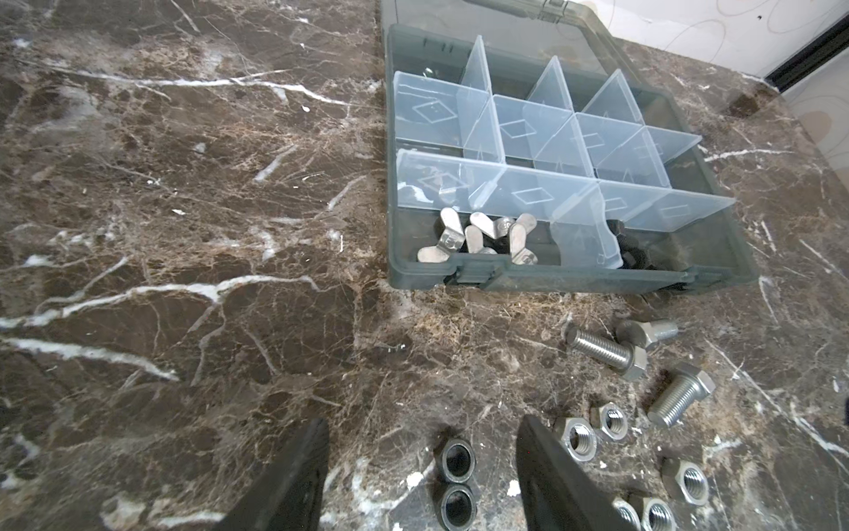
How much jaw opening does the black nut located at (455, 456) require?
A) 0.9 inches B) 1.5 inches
A
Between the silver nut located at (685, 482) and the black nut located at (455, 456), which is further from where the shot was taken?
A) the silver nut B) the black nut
A
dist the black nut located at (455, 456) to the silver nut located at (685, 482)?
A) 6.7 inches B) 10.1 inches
A
